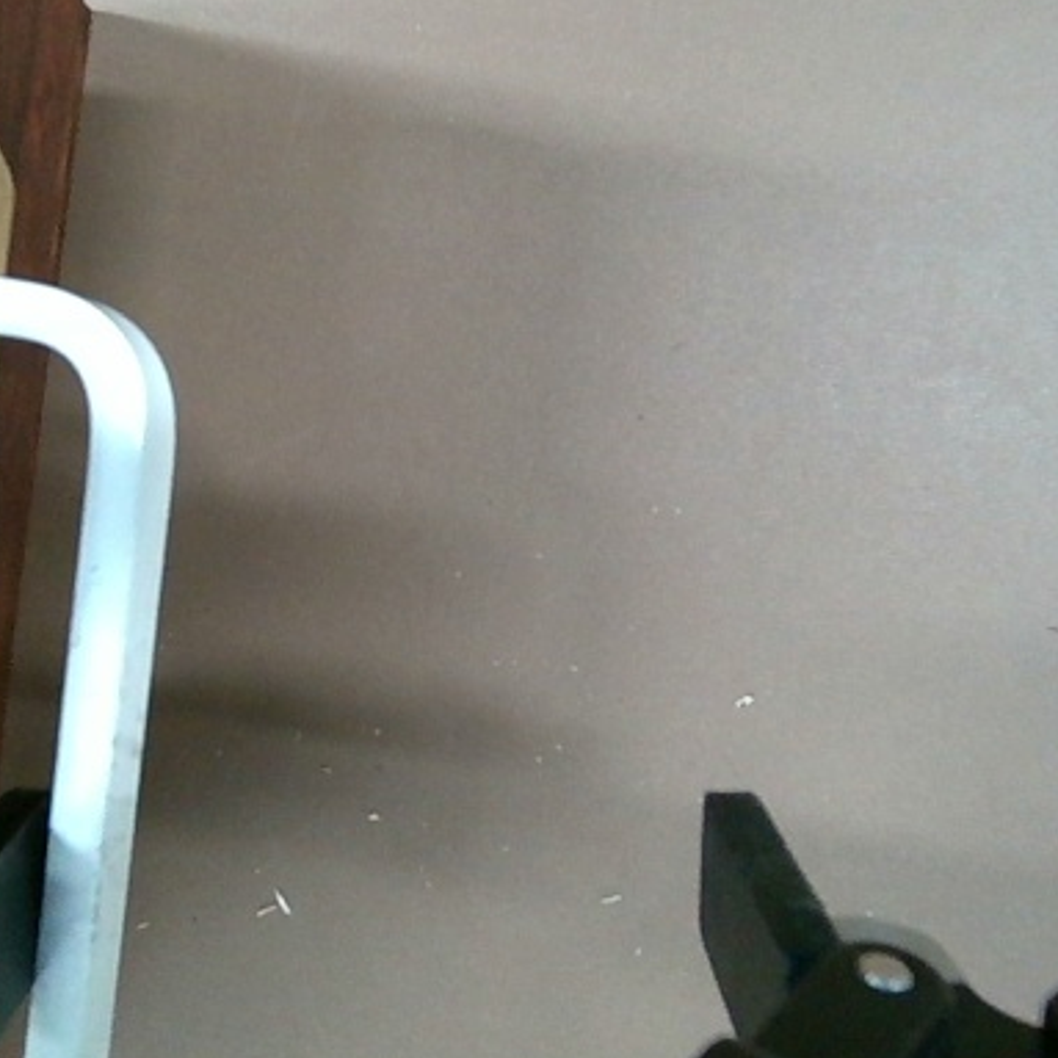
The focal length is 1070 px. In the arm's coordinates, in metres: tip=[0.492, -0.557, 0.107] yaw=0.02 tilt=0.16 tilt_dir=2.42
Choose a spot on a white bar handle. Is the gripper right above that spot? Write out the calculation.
White bar handle: pixel (128, 487)
Spot straight below the gripper: (469, 689)
Error right in the image ~ -0.026 m
Error up in the image ~ 0.057 m
Image right, in the arm's axes = (cos(yaw), sin(yaw)) = (cos(0.02), sin(0.02)) = (1.000, 0.020)
Image up, in the arm's axes = (-sin(yaw), cos(yaw)) = (-0.020, 1.000)
Move = error right * image right + error up * image up = -0.026 * (1.000, 0.020) + 0.057 * (-0.020, 1.000) = (-0.027, 0.056) m
New position = tip + move = (0.492, -0.557) + (-0.027, 0.056) = (0.465, -0.501) m
Length of the move = sqrt((-0.027)**2 + 0.056**2) = 0.062 m
Lined up (within 0.02 m)? 0.062 >= 0.02, so no
